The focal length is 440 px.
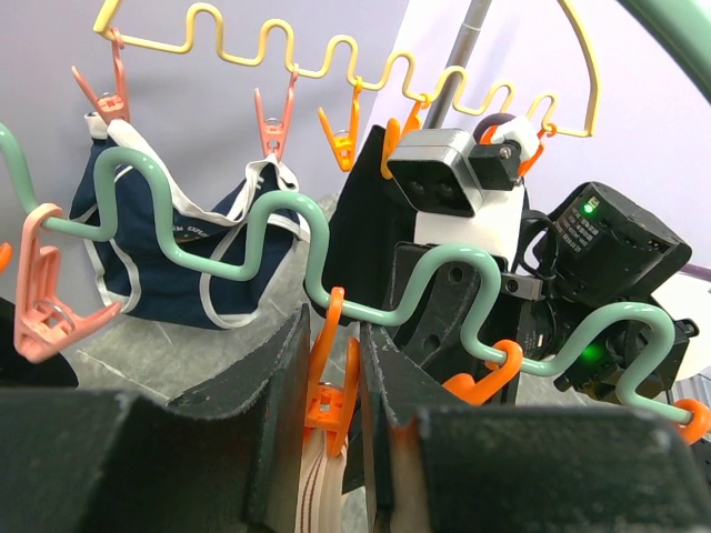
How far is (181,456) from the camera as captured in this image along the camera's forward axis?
0.042 m

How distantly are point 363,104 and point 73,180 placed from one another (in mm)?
597

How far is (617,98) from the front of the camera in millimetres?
674

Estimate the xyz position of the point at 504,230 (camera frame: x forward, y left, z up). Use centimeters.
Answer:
(21.3, -7.4, 1.9)

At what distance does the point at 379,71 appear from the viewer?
2.623 ft

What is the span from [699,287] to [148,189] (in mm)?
397

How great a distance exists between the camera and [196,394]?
0.078 m

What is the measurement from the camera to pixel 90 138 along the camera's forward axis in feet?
1.163

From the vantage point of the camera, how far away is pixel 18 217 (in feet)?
1.120

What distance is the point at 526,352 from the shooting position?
0.228m

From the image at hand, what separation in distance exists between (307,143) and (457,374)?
58.6 cm

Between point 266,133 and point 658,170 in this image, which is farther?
point 658,170

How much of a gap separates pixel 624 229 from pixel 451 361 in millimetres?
115

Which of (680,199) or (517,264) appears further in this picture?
(680,199)

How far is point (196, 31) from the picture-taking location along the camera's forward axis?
15.81 inches

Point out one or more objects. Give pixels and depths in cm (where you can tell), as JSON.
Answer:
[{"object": "navy brief", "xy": [156, 267], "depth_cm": 39.6}, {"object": "wavy green hanger", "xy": [456, 251]}]

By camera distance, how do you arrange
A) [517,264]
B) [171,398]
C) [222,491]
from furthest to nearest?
[171,398], [517,264], [222,491]

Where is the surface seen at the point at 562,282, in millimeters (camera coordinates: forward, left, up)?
(248, -120, -8)
